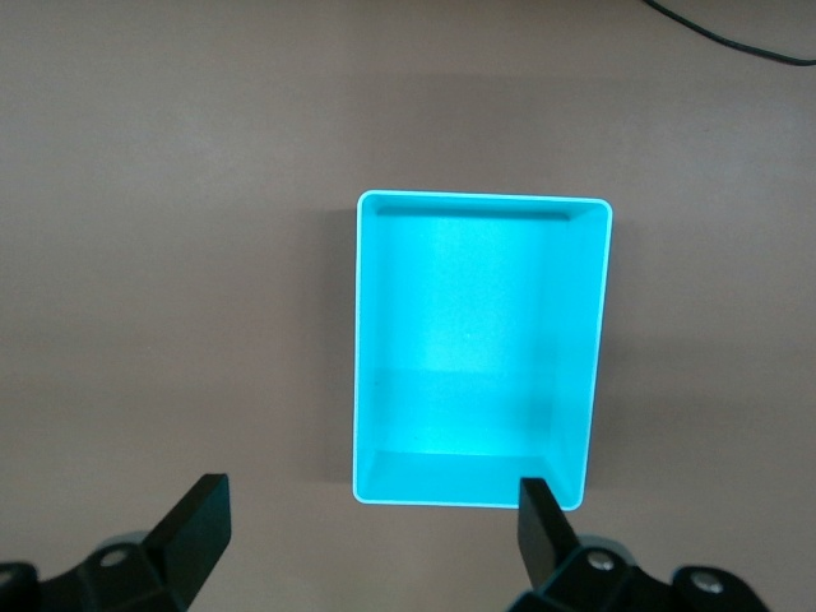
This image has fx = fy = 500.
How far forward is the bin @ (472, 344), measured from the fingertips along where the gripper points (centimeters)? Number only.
41.2
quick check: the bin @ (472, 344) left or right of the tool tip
right
